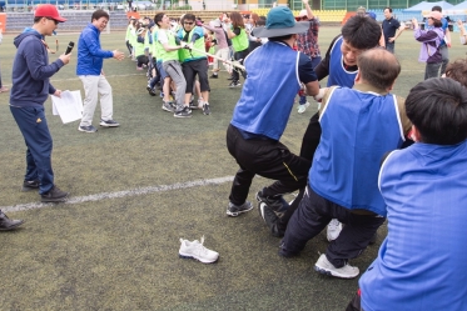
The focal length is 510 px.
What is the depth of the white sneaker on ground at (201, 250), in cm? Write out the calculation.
Edges: (178, 253), (219, 253)
Actual size ≈ 32.3 cm
Apparent size = 219 - 178 = 41 px
Depth = focal length * actual size / apparent size = 510 * 32.3 / 41 = 401.8 cm
